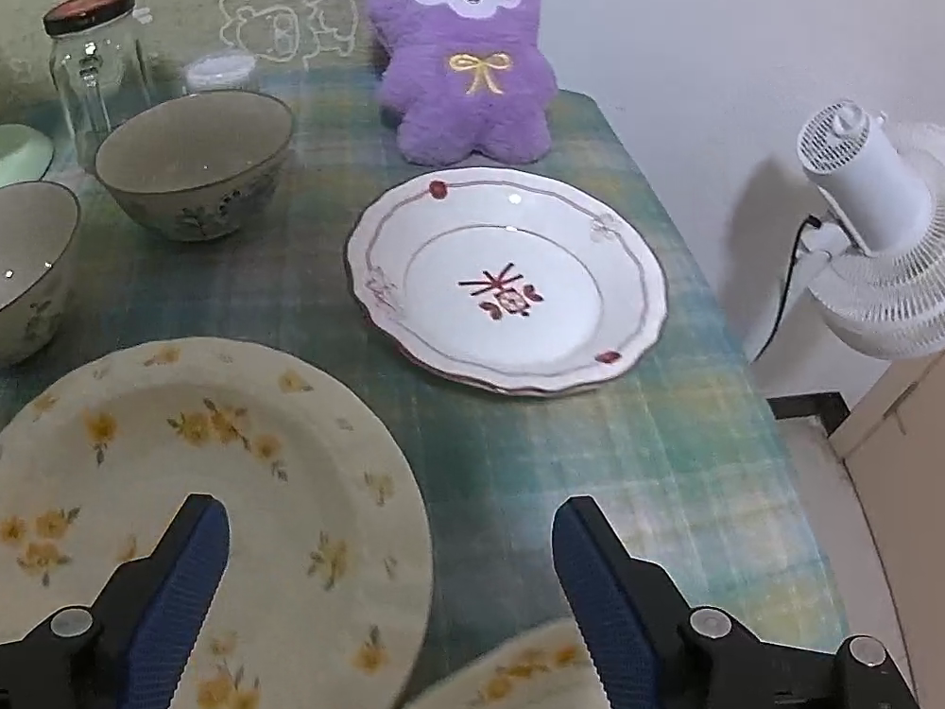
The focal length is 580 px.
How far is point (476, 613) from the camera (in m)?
0.219
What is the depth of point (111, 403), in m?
0.247
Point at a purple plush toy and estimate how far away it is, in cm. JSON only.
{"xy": [453, 8], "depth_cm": 36.6}
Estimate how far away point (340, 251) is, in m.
0.356
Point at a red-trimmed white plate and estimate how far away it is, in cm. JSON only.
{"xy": [506, 281], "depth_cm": 33.3}
